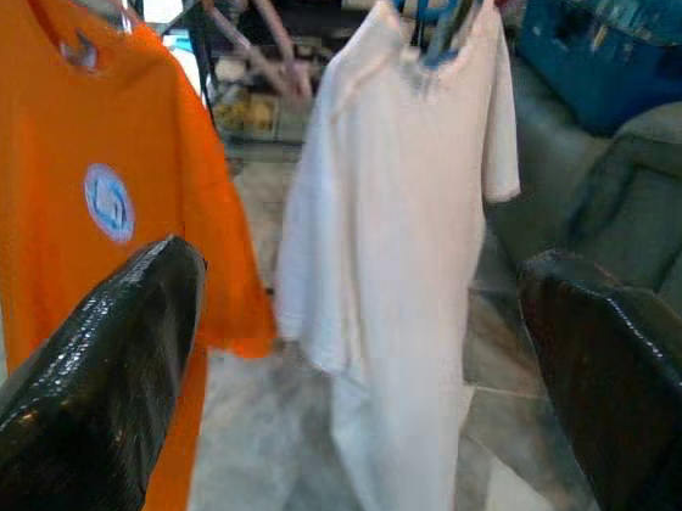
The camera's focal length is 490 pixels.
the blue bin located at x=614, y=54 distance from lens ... 96.2 cm
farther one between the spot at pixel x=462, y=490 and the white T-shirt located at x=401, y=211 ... The spot at pixel x=462, y=490
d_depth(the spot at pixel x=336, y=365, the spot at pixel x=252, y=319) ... 9.9 cm
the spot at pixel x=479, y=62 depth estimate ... 51.6 cm
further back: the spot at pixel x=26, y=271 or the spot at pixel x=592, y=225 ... The spot at pixel x=592, y=225
